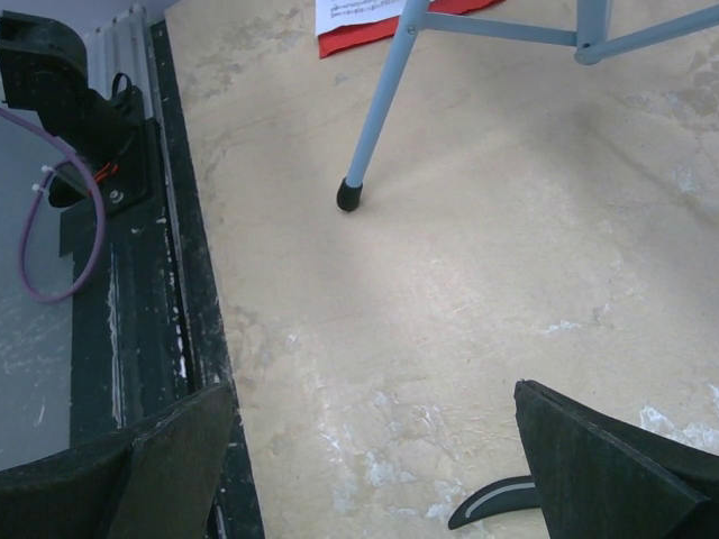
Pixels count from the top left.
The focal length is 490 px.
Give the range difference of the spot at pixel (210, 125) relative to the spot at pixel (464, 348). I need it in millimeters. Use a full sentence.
Along the depth axis, the spot at pixel (210, 125) lies beyond the spot at pixel (464, 348) by 222 mm.
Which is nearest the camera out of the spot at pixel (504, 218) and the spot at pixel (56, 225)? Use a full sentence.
Comparing how far the spot at pixel (504, 218) and the spot at pixel (56, 225) are from the camera, the nearer is the spot at pixel (504, 218).
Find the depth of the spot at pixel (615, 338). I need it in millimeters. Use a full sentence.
The spot at pixel (615, 338) lies at roughly 292 mm from the camera.
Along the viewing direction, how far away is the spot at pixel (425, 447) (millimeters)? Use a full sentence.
From the viewpoint of this photo, the spot at pixel (425, 447) is 306 mm away.
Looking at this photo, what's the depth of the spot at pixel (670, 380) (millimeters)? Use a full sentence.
The camera sees the spot at pixel (670, 380) at a depth of 271 mm.
